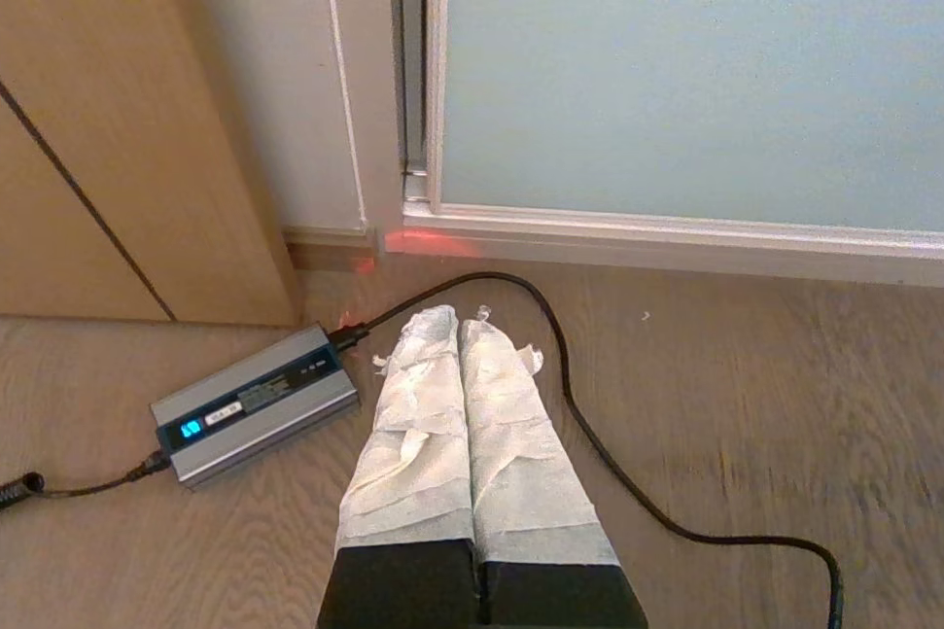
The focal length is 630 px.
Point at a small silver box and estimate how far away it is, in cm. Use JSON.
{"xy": [279, 392], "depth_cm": 75.2}
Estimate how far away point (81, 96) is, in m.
0.486
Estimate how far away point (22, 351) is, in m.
0.853
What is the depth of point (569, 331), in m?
0.822
